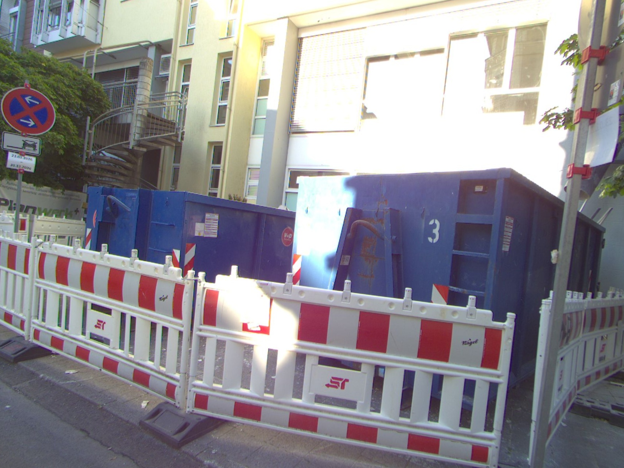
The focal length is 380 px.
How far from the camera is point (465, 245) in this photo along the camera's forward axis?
338cm

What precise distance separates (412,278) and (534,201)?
1.45 metres

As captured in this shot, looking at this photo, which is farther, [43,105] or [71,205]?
[71,205]

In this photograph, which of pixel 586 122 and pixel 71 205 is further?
pixel 71 205

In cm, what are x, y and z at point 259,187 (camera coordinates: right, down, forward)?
(-159, -138, 1183)

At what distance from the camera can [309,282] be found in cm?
440

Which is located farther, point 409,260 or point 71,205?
point 71,205

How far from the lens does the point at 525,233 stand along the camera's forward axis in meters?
3.61

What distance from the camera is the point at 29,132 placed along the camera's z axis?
531 cm

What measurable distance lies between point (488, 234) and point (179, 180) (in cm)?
1203

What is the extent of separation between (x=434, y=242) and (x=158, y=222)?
10.8 ft

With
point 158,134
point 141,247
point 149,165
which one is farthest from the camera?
point 149,165

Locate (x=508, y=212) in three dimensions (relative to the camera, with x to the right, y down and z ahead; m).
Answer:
(1.61, -0.17, 3.13)

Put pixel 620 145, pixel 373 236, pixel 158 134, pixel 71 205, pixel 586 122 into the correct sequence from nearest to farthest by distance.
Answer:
1. pixel 620 145
2. pixel 586 122
3. pixel 373 236
4. pixel 158 134
5. pixel 71 205

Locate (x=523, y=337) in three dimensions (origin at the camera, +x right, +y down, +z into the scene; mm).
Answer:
(2059, 971, 3695)

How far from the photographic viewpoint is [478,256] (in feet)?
10.3

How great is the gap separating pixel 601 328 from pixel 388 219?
10.1ft

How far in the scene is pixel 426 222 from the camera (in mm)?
3477

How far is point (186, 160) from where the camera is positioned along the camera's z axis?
13.3 metres

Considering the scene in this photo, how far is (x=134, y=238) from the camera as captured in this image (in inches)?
187

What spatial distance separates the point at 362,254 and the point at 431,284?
31.0 inches

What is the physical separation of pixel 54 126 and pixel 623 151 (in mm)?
6252

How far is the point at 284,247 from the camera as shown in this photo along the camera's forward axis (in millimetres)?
6047
